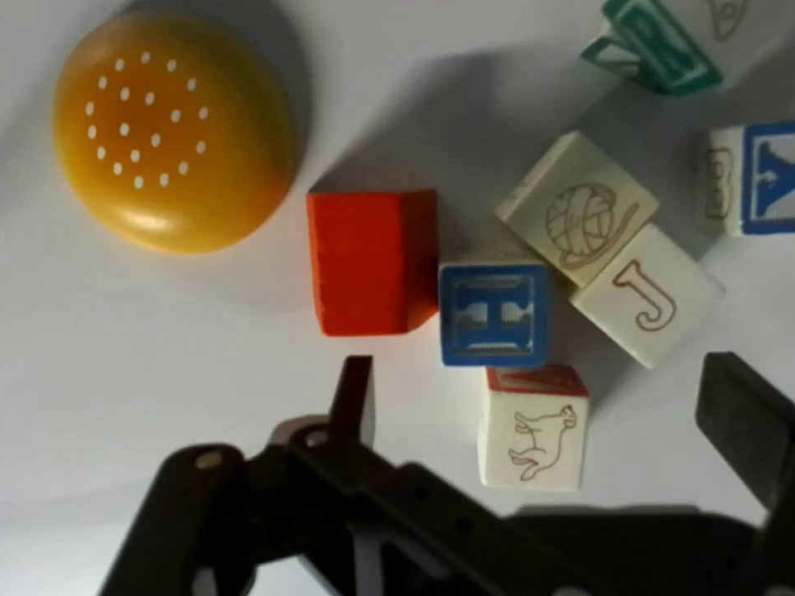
distance the wooden block at (655,292) and the red-faced block at (375,259)
Tell me briefly.
I'd say 3.0 in.
is the wooden block at (655,292) thinner than 0.5 in across
no
In this picture, how far from the camera is the wooden block at (655,292)? Tell me briefly.
About 6.5 in from the camera.
